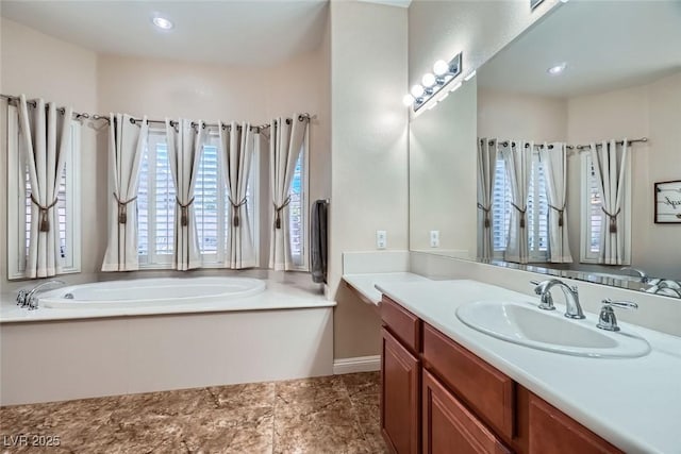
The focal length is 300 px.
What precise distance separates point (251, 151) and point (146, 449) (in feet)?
7.90

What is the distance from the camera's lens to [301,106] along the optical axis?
298 centimetres

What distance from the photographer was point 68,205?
105 inches

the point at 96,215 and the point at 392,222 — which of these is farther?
the point at 96,215

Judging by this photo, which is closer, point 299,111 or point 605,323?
point 605,323

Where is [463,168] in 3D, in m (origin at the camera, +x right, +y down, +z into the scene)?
(0.72, -0.34, 1.77)

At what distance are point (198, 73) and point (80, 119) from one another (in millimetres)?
1133

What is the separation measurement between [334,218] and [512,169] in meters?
1.20

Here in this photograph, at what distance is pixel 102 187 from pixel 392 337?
3.07 meters

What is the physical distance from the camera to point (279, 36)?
8.59 ft

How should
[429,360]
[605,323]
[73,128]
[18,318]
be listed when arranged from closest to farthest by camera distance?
[605,323], [429,360], [18,318], [73,128]

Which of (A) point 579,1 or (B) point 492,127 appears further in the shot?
(B) point 492,127

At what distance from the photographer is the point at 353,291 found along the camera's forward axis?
223 cm

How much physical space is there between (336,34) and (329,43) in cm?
8

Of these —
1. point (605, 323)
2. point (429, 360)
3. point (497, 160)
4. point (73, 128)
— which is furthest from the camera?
point (73, 128)

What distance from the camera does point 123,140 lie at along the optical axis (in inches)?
110

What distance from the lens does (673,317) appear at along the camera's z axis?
0.82 metres

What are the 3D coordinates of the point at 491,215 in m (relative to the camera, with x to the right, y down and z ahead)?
(0.76, -0.06, 1.53)

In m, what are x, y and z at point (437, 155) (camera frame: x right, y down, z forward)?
(0.65, -0.48, 2.03)

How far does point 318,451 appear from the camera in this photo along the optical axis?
4.93 feet

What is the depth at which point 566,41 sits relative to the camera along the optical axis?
3.75ft

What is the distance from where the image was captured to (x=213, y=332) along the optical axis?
2084 mm

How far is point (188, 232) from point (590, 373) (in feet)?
10.0
